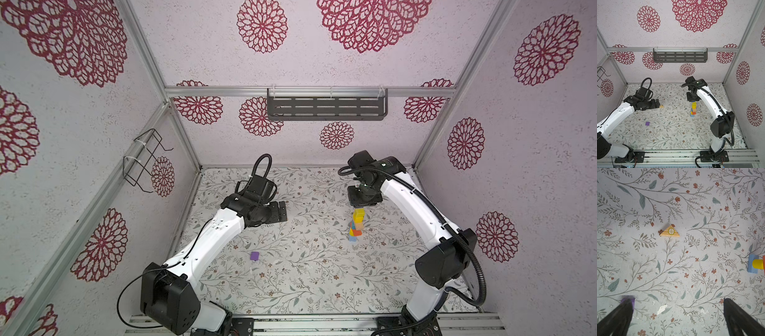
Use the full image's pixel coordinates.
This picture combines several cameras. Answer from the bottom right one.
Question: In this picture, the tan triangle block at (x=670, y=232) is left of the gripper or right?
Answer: Left

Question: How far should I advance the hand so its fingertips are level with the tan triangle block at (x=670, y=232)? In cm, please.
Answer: About 19.2 centimeters

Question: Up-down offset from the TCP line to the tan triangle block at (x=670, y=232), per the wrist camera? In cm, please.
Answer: 0.8 centimeters up

